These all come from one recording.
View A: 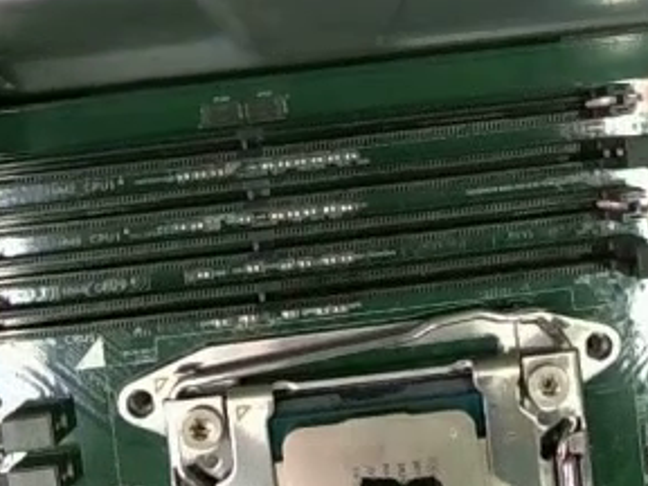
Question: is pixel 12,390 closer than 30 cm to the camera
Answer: yes

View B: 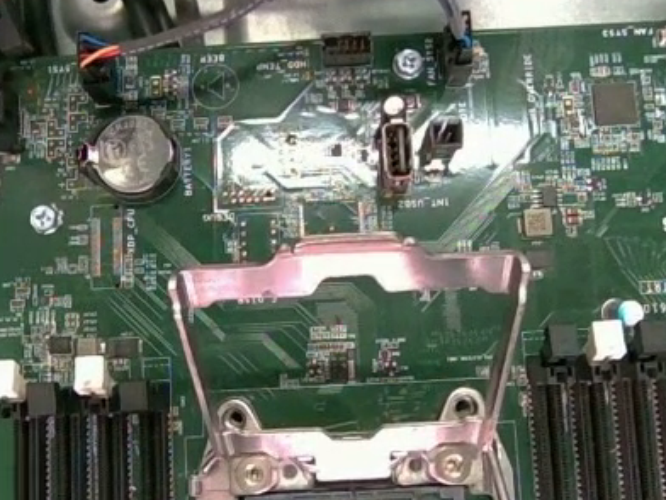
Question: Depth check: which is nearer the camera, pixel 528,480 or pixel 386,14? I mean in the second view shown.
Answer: pixel 528,480

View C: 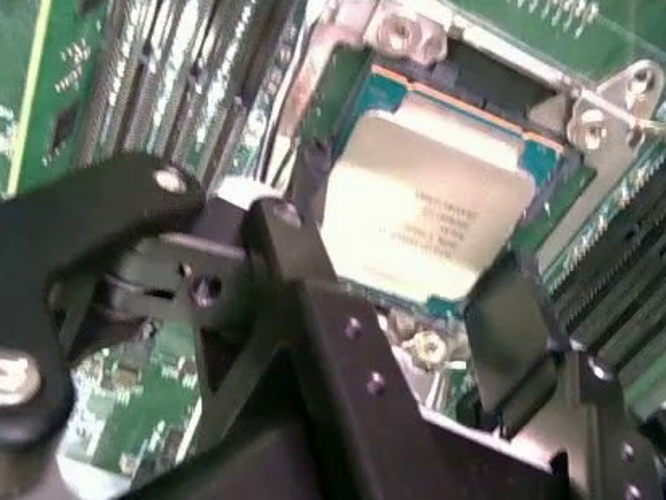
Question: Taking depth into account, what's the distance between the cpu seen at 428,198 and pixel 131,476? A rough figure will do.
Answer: around 15 cm

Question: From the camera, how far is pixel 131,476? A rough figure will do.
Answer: around 22 cm

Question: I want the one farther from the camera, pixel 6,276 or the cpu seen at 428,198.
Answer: the cpu seen at 428,198

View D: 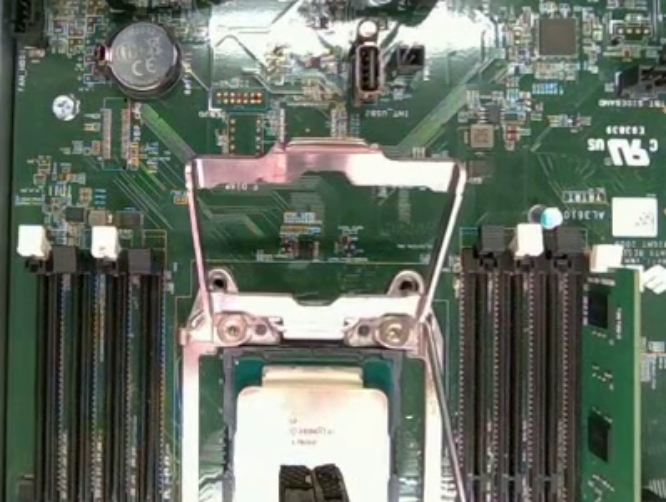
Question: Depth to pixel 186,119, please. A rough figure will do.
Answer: around 19 cm

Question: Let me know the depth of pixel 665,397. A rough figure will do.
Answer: around 20 cm

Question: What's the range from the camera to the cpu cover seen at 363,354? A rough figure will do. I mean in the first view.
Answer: around 18 cm

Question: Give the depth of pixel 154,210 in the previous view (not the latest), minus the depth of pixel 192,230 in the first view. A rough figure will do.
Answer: -8 cm

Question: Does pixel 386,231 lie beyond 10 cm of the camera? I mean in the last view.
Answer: yes

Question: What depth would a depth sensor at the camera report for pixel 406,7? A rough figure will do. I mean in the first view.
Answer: around 13 cm

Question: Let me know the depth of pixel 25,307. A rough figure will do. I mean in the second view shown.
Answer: around 17 cm

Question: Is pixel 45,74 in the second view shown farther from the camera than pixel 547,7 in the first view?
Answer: yes

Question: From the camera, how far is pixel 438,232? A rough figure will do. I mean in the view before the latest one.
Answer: around 15 cm

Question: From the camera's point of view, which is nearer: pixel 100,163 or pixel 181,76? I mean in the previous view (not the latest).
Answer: pixel 100,163

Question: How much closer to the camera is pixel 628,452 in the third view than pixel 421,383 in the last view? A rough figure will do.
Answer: 10 cm

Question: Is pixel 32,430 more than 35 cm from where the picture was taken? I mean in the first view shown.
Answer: no

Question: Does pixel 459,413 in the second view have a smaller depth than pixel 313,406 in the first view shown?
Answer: yes

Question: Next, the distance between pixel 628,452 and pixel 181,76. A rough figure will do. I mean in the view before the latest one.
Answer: around 11 cm

